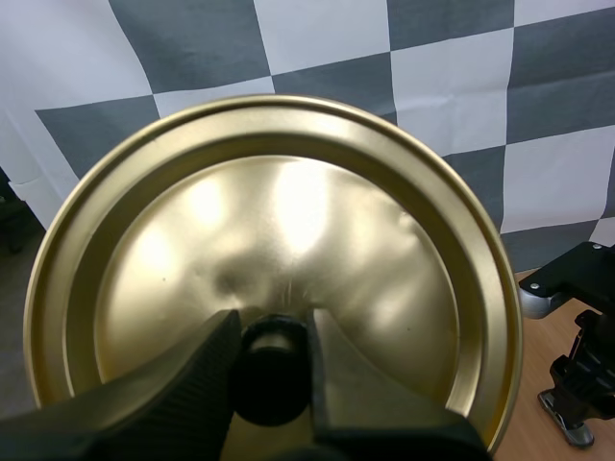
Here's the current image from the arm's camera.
I'd like to know which is nearer the camera: the spot at [233, 303] or the spot at [515, 61]. Answer: the spot at [233, 303]
what depth is the spot at [6, 326] at Answer: 76.3 in
Estimate depth: the spot at [277, 26]. Answer: 18.0 in
What's the distance from my viewpoint to the spot at [157, 70]? Answer: 18.2 in
What's the camera depth reading for the spot at [228, 135]? Answer: 5.4 in
depth of the spot at [15, 301] Answer: 83.2 in
What is the distance between the spot at [228, 135] and the spot at [515, 61], measured point to point? Answer: 19.6 in
